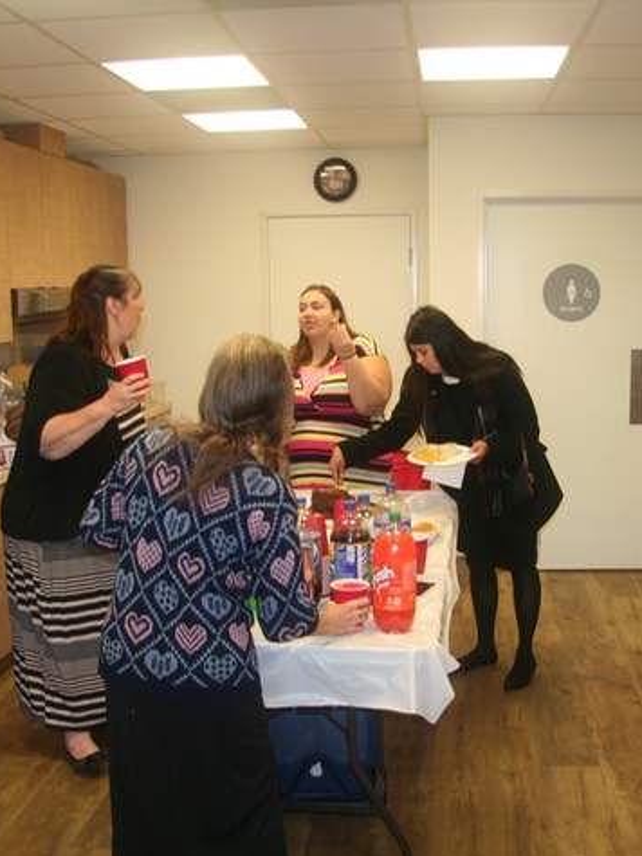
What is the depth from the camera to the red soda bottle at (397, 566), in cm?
197.5
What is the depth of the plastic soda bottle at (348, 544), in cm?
210.5
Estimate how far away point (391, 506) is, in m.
2.410
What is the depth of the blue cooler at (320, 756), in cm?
256.2
